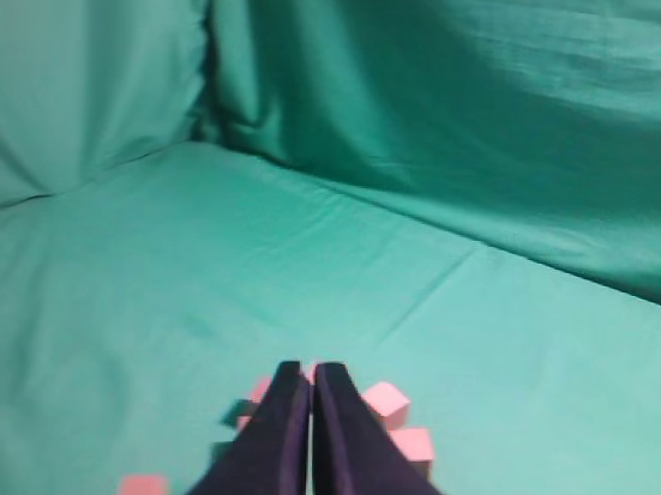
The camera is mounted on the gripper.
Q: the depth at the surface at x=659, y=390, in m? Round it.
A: It's roughly 0.57 m from the lens.
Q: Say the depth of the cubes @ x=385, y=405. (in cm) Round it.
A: Close to 52 cm.
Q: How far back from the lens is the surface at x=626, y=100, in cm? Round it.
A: Looks like 65 cm.
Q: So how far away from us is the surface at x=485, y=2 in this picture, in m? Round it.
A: It's 0.69 m away.
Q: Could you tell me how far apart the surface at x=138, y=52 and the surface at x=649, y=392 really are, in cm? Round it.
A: About 79 cm apart.
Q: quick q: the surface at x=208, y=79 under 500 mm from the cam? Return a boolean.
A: false
